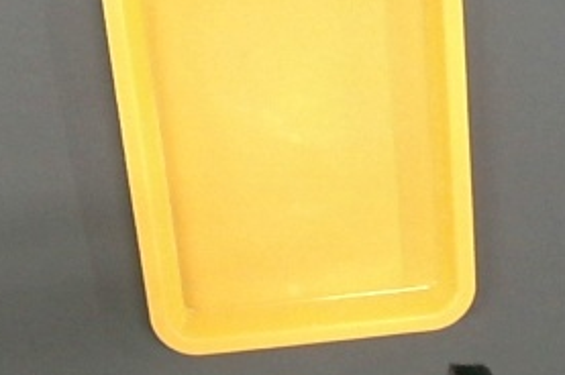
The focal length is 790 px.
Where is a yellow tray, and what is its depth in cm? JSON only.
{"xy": [294, 133], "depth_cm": 63.8}
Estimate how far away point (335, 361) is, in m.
0.685
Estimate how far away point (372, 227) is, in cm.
65.7
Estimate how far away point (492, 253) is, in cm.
66.4
